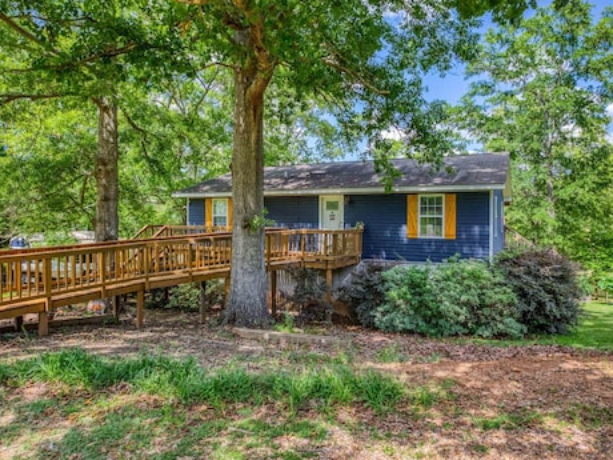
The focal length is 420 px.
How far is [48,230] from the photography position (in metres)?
14.5

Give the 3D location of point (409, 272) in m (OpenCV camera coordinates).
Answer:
(2.60, 1.06, 10.19)

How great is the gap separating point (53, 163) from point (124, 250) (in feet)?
19.2

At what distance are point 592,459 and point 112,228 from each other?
450 inches

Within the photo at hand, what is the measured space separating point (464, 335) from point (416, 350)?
110 inches

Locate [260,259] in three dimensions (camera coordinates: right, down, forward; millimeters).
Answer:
(-985, 642, 9322)

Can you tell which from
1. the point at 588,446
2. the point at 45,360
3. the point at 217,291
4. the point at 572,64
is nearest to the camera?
the point at 588,446

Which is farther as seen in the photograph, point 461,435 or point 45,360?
point 45,360

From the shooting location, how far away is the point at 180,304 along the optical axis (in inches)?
505

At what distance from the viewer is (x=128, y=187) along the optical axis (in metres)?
16.7

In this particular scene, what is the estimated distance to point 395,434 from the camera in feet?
12.0

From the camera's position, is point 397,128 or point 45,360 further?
point 397,128

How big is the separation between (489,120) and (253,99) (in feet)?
50.6

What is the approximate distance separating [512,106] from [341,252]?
42.6 ft

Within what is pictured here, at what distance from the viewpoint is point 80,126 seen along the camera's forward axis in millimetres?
14452

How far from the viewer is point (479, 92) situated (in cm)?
2011

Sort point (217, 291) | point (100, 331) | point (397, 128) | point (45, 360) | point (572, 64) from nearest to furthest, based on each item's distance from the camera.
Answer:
1. point (45, 360)
2. point (100, 331)
3. point (397, 128)
4. point (217, 291)
5. point (572, 64)

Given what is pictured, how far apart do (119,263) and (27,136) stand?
7.11 m

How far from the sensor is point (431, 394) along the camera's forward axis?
4431 millimetres

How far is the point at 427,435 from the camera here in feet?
11.8

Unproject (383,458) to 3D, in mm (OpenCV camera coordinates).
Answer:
(615, 1798, 3286)

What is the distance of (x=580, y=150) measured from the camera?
18270 millimetres
